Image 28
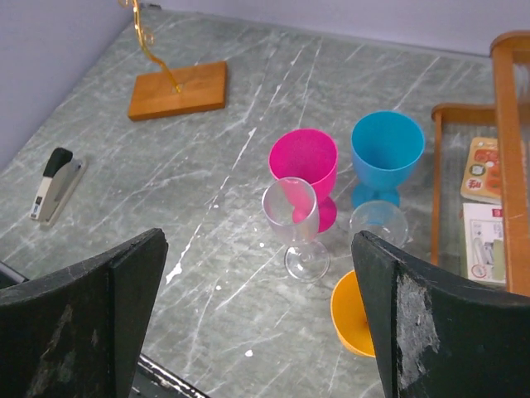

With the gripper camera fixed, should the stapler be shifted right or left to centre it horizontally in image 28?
right
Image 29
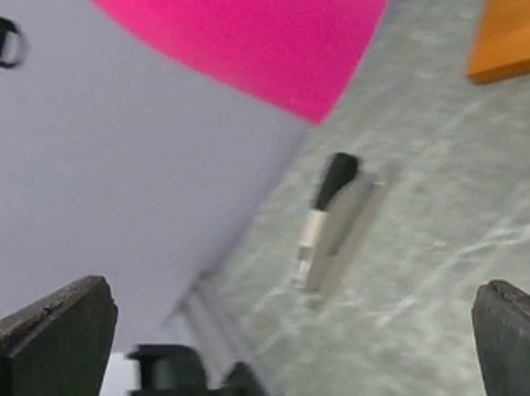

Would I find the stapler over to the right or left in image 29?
right
